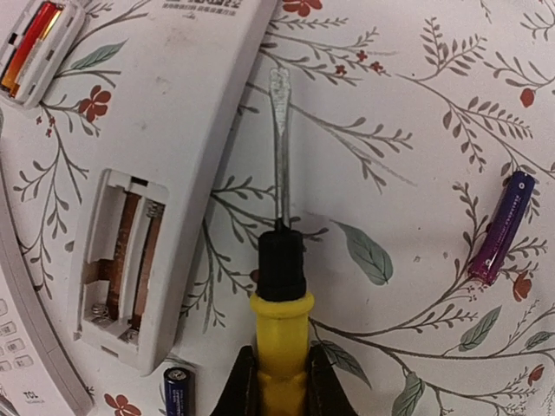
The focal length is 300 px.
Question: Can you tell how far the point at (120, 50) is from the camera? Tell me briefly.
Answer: The camera is separated from the point at (120, 50) by 9.5 cm.

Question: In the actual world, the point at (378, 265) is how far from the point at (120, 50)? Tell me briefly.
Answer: distance from the point at (378, 265) to the point at (120, 50) is roughly 12.7 cm

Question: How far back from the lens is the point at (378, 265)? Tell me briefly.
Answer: In this image, the depth of the point at (378, 265) is roughly 9.3 cm.

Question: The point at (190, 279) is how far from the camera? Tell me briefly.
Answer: In camera coordinates, the point at (190, 279) has a depth of 9.6 cm.

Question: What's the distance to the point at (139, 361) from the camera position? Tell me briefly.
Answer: The point at (139, 361) lies at roughly 7.7 cm from the camera.

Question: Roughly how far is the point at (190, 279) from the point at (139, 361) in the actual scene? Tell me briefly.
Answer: Going straight from the point at (190, 279) to the point at (139, 361) covers 3.3 cm.

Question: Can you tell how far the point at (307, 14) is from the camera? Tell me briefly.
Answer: The point at (307, 14) lies at roughly 9.2 cm from the camera.

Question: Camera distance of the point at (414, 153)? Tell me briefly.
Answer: The z-distance from the camera to the point at (414, 153) is 9.2 cm.

